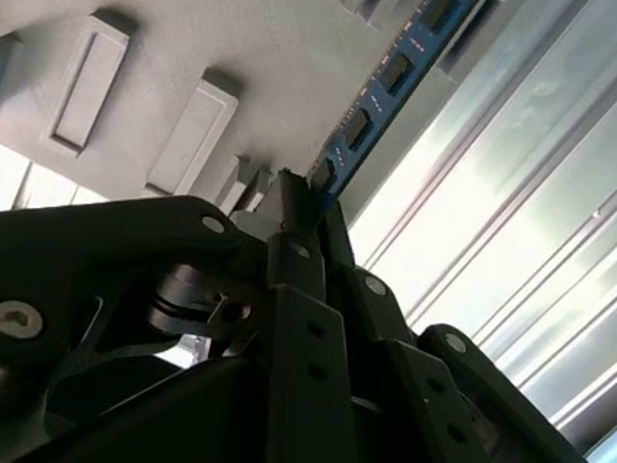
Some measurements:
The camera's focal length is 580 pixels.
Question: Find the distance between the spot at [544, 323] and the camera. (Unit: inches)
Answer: 12.1in from the camera.

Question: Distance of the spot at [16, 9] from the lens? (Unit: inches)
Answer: Roughly 8.6in.

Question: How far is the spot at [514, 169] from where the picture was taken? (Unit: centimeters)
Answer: 26.6cm or so.

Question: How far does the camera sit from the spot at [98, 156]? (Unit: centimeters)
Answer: Its depth is about 24.6cm.

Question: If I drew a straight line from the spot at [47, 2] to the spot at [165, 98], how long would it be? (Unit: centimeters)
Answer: ~5.7cm

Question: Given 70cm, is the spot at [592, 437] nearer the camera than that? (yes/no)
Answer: Yes.

